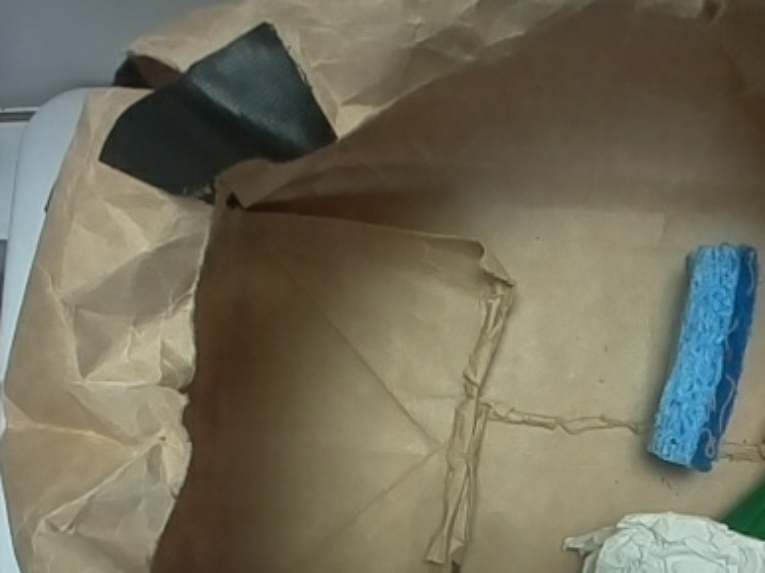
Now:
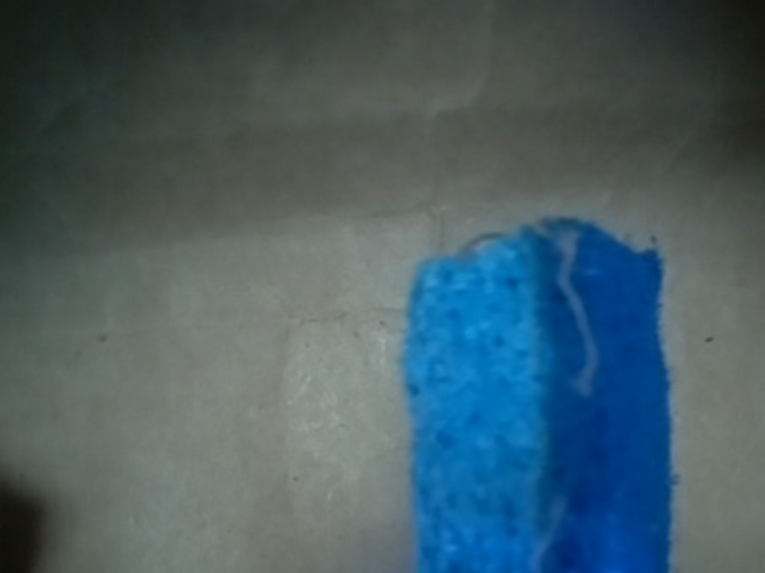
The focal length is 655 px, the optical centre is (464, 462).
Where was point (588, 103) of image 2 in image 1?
[737, 183]
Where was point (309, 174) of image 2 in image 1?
[630, 192]
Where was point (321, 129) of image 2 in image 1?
[639, 177]
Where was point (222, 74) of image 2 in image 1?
[611, 154]
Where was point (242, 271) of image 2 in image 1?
[597, 224]
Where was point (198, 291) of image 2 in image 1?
[579, 229]
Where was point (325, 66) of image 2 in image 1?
[648, 157]
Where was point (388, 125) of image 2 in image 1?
[664, 180]
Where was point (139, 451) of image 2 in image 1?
[549, 285]
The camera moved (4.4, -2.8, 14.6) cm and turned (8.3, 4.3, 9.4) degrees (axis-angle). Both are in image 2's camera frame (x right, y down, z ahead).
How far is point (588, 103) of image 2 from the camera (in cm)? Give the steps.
Same point in image 1: (737, 183)
Lens distortion: too large to triangulate
Depth ~ 7.5 cm
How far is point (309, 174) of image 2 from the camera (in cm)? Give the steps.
Same point in image 1: (630, 192)
Lens distortion: small
With the camera's turn undone = (630, 192) rotated by (-8.3, -4.3, -9.4) degrees = (536, 282)
Disparity in x = 536 - 309 = 227 px
Pixels from centre = 536 - 464 = 72 px
Depth = (focal length * move right - pixels from centre * move ahead) / disparity = (655 * 4.4 - 72 * 14.6) / 227 = (2882 - 1051.2) / 227 = 1830.8 / 227 = 8.1 cm
